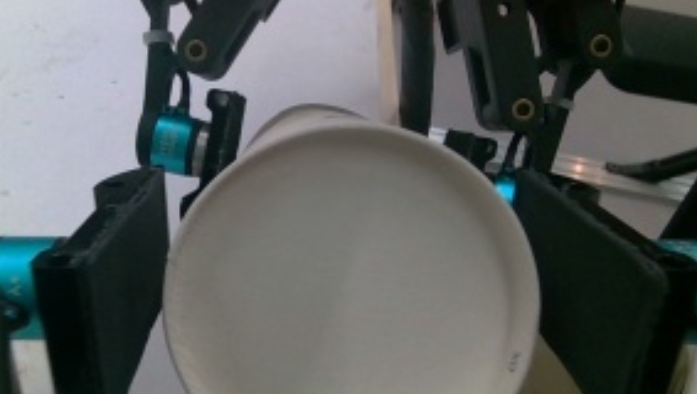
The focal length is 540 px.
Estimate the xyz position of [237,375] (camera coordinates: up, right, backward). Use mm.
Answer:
(-26, -16, -75)

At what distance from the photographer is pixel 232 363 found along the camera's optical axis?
2.95 inches

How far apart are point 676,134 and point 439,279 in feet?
5.58

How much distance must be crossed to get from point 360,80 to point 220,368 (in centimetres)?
31.3

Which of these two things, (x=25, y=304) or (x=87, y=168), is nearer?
(x=25, y=304)

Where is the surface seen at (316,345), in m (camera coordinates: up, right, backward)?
(-0.021, -0.005, -0.076)

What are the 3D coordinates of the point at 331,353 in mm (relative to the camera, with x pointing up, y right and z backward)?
(-22, -3, -76)

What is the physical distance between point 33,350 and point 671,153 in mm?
1597

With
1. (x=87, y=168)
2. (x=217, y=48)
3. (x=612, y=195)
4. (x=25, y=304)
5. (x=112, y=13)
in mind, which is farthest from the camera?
(x=612, y=195)

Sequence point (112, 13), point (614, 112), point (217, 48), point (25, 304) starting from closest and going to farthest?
point (25, 304) < point (217, 48) < point (112, 13) < point (614, 112)

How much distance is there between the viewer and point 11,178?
25.8 centimetres

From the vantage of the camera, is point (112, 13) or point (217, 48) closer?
point (217, 48)

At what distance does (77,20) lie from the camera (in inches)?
14.30

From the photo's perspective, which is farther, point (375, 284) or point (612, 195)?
point (612, 195)

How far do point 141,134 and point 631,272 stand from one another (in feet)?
0.36

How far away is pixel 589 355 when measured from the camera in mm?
78

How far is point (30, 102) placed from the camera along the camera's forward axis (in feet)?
0.98

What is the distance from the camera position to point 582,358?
0.08m

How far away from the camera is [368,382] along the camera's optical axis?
77 millimetres

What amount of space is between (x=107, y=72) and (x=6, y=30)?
0.287 feet

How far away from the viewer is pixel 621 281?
7.3 cm

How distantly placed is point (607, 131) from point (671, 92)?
128.1cm

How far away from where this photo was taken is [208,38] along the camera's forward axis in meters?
0.12
